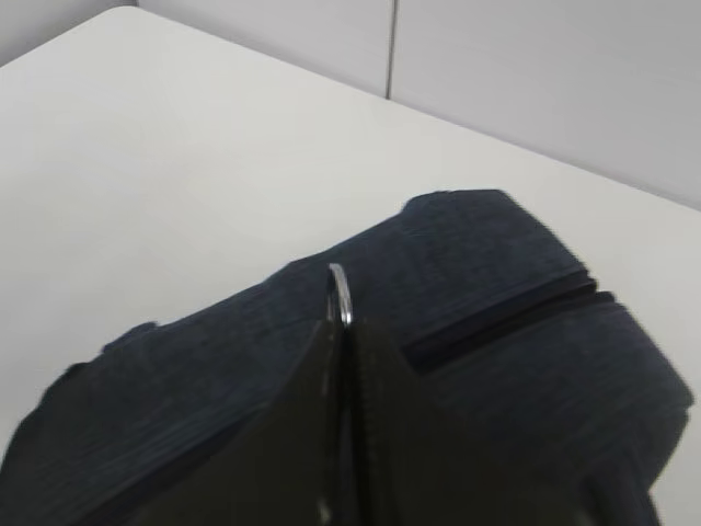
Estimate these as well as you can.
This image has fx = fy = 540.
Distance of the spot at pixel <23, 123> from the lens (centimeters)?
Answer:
58.7 cm
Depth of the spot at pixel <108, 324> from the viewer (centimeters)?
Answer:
40.4 cm
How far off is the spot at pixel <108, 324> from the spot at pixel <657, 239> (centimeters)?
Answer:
42.9 cm
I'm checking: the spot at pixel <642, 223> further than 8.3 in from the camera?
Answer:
yes
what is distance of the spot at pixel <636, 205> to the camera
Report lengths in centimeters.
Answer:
45.7 cm
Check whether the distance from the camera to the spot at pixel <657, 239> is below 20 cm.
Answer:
no
